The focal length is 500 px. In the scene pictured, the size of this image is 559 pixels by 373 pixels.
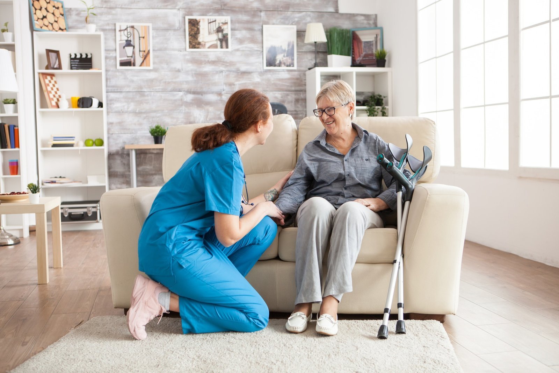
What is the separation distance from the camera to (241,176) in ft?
6.27

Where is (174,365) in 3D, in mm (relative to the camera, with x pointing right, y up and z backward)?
(-363, -617, -1735)

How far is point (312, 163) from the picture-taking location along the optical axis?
8.19ft

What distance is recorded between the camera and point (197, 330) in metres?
2.03

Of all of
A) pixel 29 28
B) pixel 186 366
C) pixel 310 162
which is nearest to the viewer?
pixel 186 366

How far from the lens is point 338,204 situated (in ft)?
7.77

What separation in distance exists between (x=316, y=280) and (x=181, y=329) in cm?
61

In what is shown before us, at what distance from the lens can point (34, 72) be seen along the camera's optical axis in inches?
197

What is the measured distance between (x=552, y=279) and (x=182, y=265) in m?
2.13

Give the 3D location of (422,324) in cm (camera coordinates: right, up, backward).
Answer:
(60, -57, -210)

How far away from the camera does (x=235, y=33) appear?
541 centimetres

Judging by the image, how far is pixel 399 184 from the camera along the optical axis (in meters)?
2.24

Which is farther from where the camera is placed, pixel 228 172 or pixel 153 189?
pixel 153 189

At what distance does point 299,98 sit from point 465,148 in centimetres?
203

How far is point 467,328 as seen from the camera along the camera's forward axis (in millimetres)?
2109

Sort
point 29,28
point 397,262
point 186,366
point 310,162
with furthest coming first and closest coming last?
1. point 29,28
2. point 310,162
3. point 397,262
4. point 186,366

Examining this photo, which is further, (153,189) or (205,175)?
(153,189)

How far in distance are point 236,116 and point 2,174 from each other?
3803 mm

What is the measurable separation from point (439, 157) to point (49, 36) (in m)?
4.27

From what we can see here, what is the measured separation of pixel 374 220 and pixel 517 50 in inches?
78.1

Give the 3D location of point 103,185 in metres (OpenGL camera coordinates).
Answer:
(-1.79, 0.01, -5.12)

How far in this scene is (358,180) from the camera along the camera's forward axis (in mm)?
2412

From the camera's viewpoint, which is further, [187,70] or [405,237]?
[187,70]
